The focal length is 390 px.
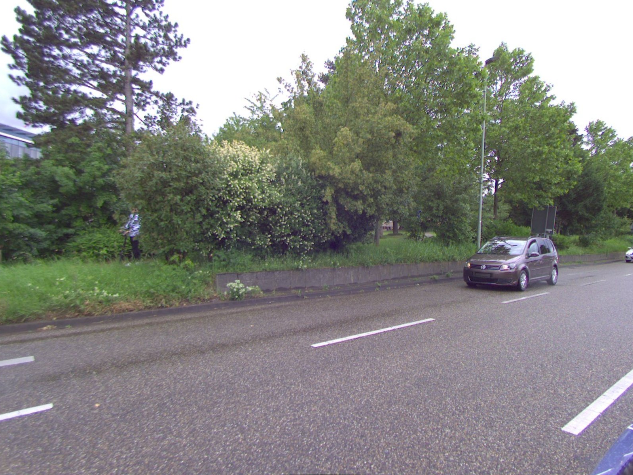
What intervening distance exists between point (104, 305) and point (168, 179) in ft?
11.1

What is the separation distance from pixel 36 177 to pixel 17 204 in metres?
1.21

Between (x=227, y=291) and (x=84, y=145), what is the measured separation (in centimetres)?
1125

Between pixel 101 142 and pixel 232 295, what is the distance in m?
11.1

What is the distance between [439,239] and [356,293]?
8087 millimetres

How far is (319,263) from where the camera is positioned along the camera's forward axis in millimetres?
10799

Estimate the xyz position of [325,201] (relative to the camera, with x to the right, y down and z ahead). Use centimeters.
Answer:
(27, -98, 1107)

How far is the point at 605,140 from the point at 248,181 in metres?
35.1

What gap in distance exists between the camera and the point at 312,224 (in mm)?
10740

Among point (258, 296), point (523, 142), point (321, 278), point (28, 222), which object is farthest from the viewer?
point (523, 142)

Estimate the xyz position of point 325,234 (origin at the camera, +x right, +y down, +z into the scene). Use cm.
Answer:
(26, -7, 1106)

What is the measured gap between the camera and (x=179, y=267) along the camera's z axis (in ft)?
28.4

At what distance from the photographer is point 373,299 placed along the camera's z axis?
950cm

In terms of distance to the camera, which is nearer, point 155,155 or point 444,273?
point 155,155

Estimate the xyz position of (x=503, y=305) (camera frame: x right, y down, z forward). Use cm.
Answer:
(424, 147, 880)

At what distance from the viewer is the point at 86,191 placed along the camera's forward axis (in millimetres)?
18580

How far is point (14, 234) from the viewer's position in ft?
44.3

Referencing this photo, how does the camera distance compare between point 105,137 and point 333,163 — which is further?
point 105,137

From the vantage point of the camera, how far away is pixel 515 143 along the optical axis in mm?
21315

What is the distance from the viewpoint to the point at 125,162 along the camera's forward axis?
848 cm

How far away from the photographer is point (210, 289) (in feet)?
27.8

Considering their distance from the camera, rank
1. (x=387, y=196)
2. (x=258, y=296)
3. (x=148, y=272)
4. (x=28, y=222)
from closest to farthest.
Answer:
(x=148, y=272)
(x=258, y=296)
(x=387, y=196)
(x=28, y=222)

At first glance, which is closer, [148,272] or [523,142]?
[148,272]
